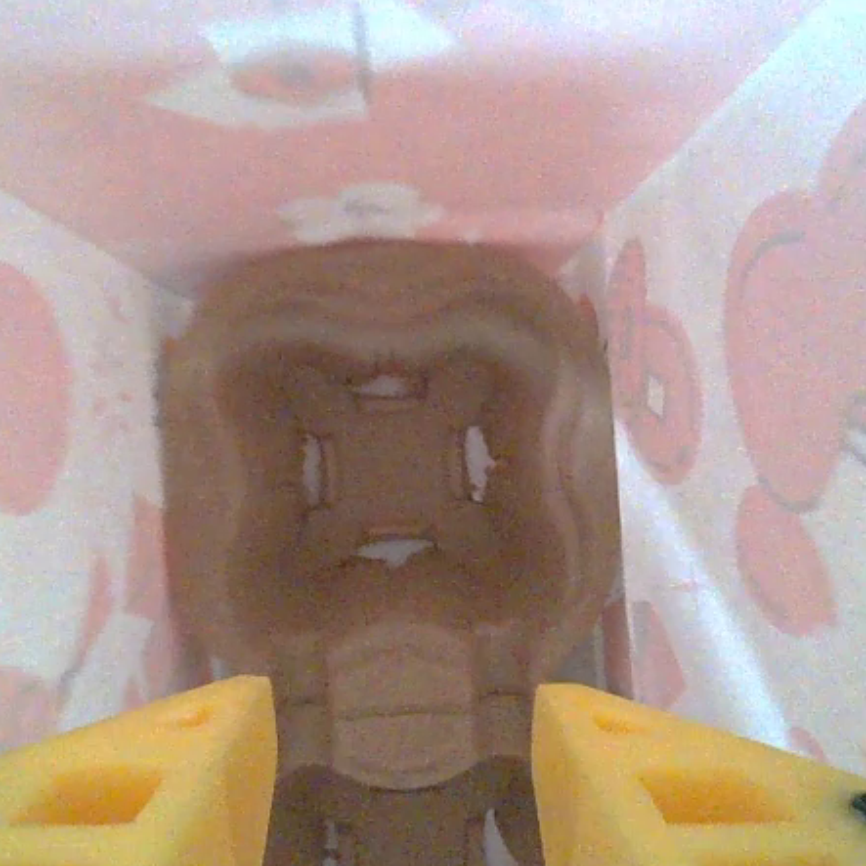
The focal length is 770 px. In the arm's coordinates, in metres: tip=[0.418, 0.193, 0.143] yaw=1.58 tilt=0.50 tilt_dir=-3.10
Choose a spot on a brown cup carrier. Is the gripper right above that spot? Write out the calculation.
Brown cup carrier: pixel (391, 513)
Going straight down, the gripper lands at: (414, 591)
Gap right in the image ≈ -0.007 m
Gap up in the image ≈ 0.018 m
Image right, in the arm's axes = (cos(yaw), sin(yaw)) = (cos(1.58), sin(1.58)) = (-0.009, 1.000)
Image up, in the arm's axes = (-sin(yaw), cos(yaw)) = (-1.000, -0.009)
Move = gap right × image right + gap up × image up = -0.007 × (-0.009, 1.000) + 0.018 × (-1.000, -0.009) = (-0.018, -0.007) m
Goal = tip + move = (0.418, 0.193) + (-0.018, -0.007) = (0.400, 0.186) m
Length of the move = √((-0.018)² + (-0.007)²) = 0.019 m
Lined up (within 0.02 m)? 0.019 < 0.02, so yes
